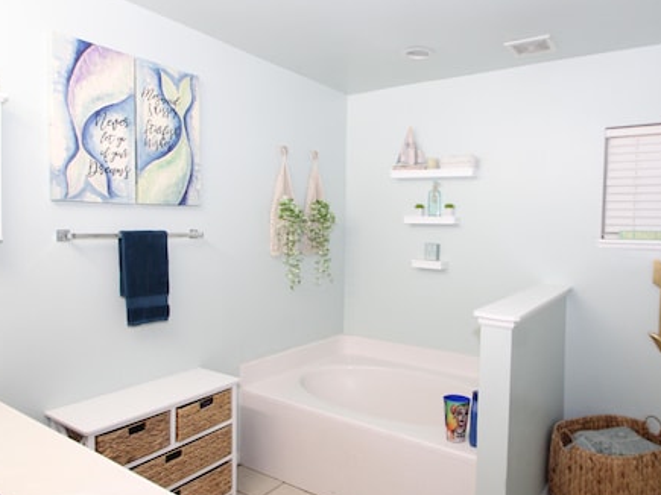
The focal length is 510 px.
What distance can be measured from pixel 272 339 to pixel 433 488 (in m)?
1.33

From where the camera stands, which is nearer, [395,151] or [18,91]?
[18,91]

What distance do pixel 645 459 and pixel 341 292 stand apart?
209 cm

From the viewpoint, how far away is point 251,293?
9.74 ft

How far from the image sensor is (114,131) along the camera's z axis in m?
2.27

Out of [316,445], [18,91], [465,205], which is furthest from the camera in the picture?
[465,205]

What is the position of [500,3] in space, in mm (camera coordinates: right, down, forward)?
(717, -1024, 2100)

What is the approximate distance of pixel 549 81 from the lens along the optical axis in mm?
2777

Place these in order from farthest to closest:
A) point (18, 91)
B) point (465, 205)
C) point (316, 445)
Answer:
point (465, 205) > point (316, 445) > point (18, 91)

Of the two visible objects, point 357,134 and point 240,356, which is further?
point 357,134

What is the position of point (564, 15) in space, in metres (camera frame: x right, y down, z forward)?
(1.03, -1.02, 2.18)

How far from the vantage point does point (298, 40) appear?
2619 millimetres

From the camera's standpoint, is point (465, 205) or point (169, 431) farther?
point (465, 205)

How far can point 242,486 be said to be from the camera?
2.69 metres

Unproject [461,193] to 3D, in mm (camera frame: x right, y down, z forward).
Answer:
(820, -337, 3123)

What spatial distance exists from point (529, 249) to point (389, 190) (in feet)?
3.33

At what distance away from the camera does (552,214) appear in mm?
2792

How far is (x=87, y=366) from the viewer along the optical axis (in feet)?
7.29

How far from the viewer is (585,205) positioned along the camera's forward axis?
106 inches

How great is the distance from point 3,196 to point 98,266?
1.48 ft

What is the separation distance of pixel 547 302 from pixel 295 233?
4.88 feet

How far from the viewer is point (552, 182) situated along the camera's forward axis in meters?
2.79

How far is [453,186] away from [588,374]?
135cm
